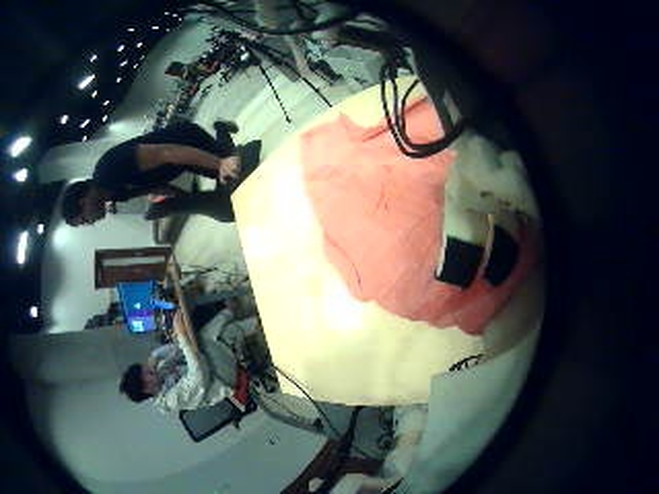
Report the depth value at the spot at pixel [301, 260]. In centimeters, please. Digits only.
38.4
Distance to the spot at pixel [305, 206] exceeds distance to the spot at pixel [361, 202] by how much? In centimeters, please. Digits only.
11.1
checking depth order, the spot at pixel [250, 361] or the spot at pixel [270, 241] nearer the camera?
spot at pixel [270, 241]
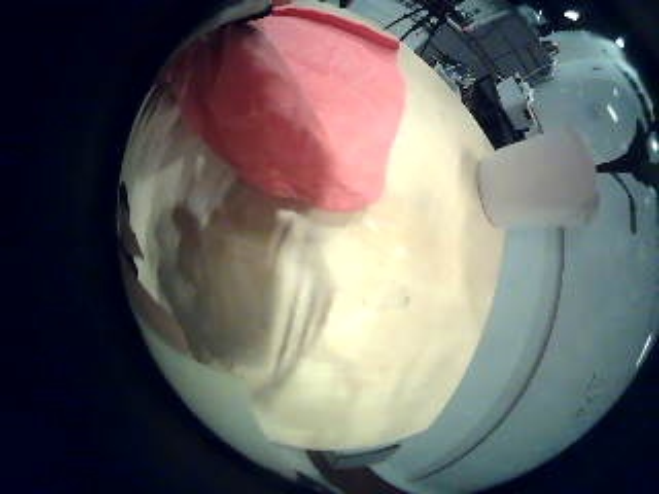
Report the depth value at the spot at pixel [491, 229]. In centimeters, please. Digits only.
29.2
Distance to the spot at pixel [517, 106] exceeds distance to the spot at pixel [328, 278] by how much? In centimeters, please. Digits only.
49.9
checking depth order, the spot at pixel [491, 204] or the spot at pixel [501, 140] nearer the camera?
spot at pixel [491, 204]
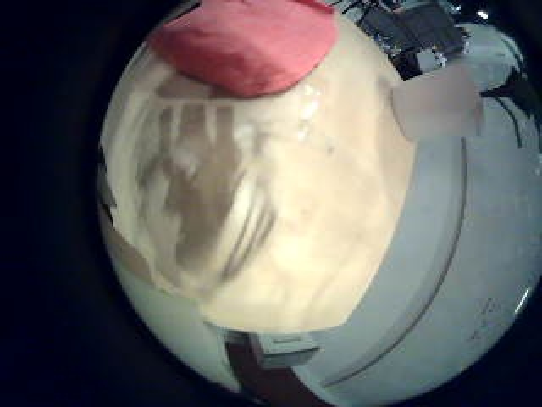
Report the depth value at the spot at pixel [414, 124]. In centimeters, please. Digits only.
24.7
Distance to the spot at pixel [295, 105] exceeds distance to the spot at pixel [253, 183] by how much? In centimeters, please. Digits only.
2.0
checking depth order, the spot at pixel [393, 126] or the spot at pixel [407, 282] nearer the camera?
spot at pixel [393, 126]
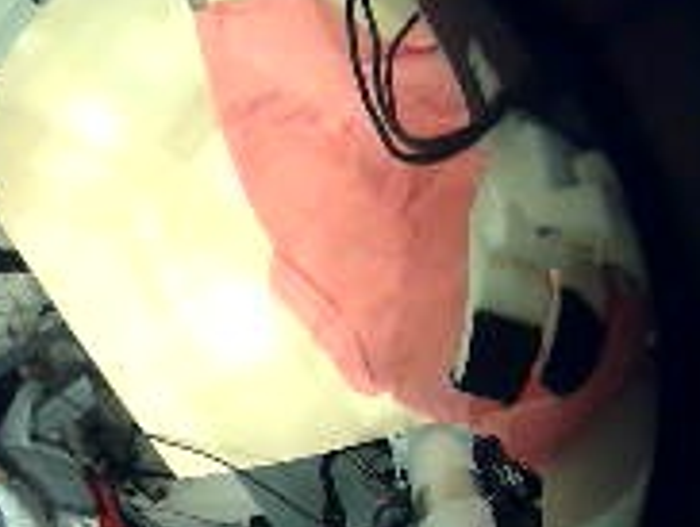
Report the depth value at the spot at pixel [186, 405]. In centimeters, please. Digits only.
33.9
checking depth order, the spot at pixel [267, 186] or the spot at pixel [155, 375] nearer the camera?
spot at pixel [267, 186]
